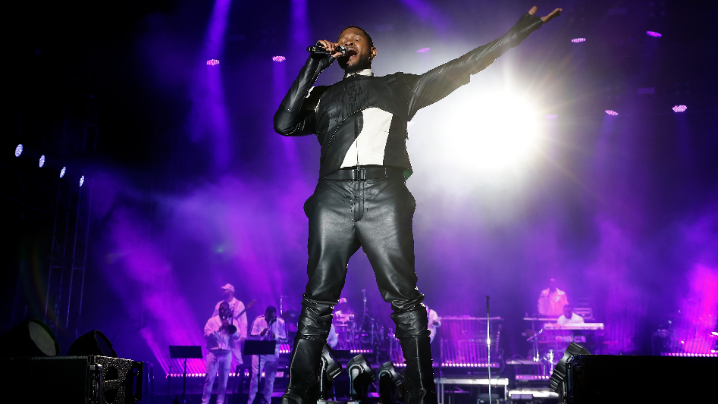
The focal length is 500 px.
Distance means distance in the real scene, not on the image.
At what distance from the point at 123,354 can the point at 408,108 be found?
10514 millimetres

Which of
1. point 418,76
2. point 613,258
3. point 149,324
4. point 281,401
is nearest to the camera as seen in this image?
point 281,401

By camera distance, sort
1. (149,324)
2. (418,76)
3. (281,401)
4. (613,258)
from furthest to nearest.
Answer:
(613,258) → (149,324) → (418,76) → (281,401)

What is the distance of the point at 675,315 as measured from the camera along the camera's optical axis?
13117 millimetres

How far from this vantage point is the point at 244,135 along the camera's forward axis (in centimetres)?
1423

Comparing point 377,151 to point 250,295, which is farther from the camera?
point 250,295

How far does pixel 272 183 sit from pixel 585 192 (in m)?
8.98

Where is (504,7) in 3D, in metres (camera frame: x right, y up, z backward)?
(2.97, 3.96, -10.21)

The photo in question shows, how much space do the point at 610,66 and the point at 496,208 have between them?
16.5 ft

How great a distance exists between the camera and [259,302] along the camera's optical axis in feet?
47.1

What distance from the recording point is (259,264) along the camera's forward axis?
1473 centimetres

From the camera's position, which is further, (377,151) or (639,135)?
(639,135)

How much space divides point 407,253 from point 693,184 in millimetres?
13666

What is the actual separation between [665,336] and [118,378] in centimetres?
1285

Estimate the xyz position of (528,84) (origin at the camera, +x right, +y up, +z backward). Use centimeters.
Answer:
(404, 281, -1195)

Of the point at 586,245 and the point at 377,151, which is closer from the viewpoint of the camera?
the point at 377,151

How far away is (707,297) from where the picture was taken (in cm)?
1277

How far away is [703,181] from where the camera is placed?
42.5ft

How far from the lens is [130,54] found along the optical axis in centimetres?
1095

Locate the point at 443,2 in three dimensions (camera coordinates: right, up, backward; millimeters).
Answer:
(1736, 4113, -10320)

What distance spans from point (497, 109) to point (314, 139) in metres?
5.19

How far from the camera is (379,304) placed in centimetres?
1572

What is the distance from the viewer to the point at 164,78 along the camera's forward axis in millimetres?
11711
